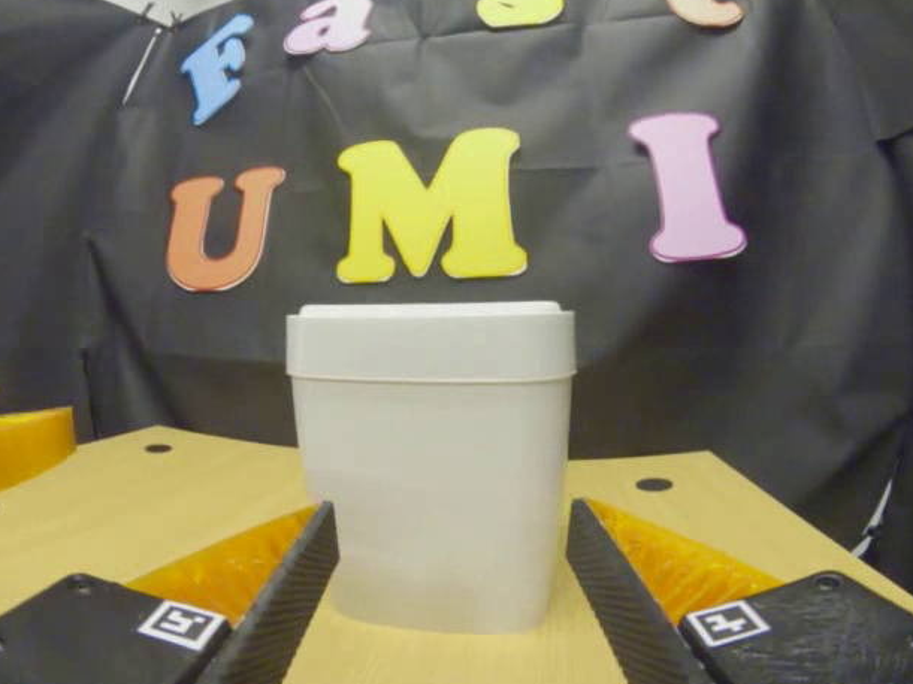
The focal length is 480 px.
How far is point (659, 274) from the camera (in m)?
0.733
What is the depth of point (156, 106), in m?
1.009
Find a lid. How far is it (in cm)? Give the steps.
Pixel: (353, 342)
Edges: (287, 342), (573, 342)
Apparent span = 573 - 287 = 286 px
True span ≈ 18.8 cm
Depth = focal length · true span / apparent span = 480 · 18.8 / 286 = 31.6 cm
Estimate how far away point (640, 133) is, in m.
0.753
